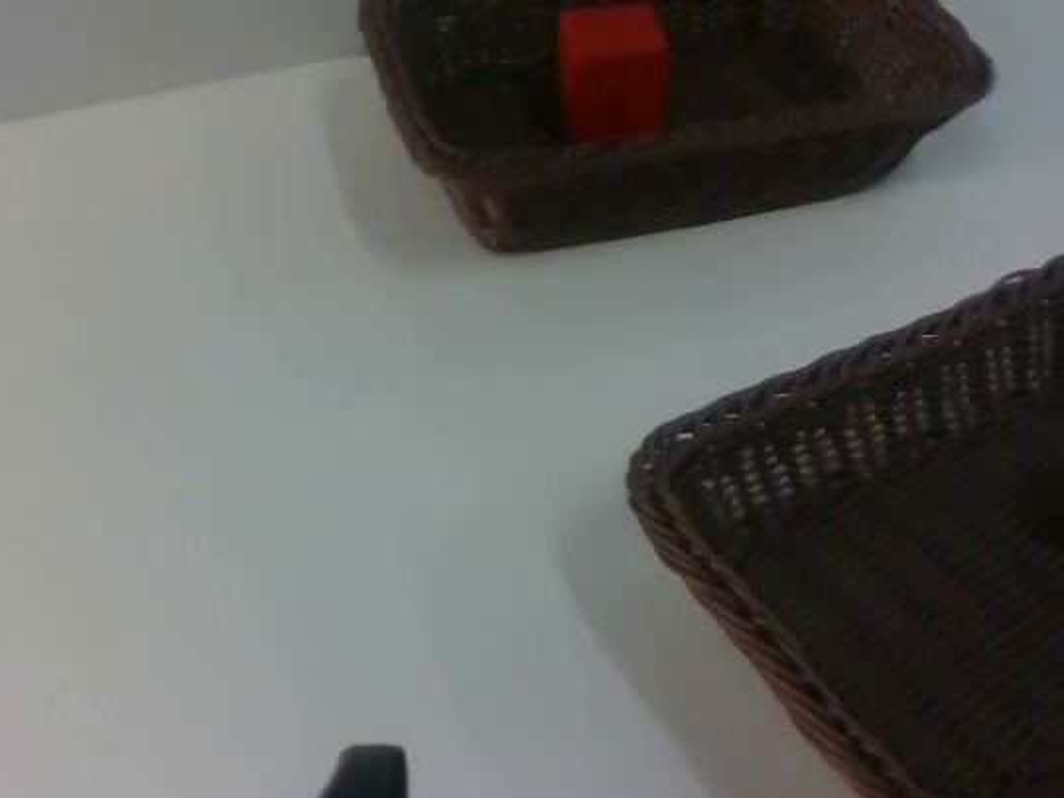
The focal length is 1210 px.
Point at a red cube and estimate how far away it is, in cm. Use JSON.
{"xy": [611, 67], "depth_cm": 61.4}
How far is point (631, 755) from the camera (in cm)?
43.6
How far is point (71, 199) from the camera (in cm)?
66.4
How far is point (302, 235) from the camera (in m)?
0.64
